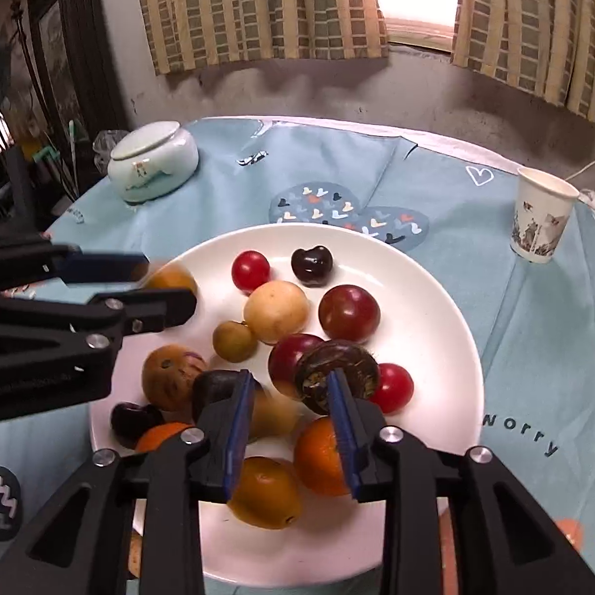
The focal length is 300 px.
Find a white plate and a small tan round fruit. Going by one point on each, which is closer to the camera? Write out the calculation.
White plate: at (335, 541), depth ~ 12.2 cm
Small tan round fruit: at (278, 307), depth ~ 19.6 cm
Comparison: 12.2 < 19.6
Closer: white plate
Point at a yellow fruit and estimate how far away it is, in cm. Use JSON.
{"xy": [265, 501], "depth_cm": 11.9}
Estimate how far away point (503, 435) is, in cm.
15.0
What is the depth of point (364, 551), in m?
0.107
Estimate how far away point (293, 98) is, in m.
0.869
